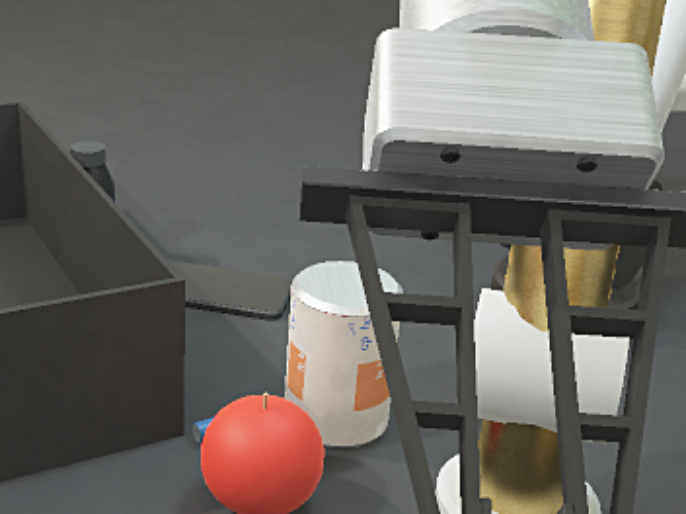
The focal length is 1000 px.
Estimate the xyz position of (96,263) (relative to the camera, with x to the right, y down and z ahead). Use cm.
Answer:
(-19.5, 0.5, 78.4)

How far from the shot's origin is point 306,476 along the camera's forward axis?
1.931 ft

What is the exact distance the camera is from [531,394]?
1.757ft

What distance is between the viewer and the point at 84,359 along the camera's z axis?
0.616 meters

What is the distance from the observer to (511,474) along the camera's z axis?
57.0cm

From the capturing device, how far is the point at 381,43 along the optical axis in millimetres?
268

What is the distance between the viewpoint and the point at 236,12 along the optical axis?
74.80 inches

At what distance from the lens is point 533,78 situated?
10.28 inches

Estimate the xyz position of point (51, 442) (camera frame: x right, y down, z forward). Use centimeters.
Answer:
(-18.6, 11.9, 62.9)

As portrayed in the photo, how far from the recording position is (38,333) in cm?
59.2

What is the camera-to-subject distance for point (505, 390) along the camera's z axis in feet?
1.766

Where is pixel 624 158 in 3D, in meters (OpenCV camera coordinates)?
(0.069, -0.024, 0.253)
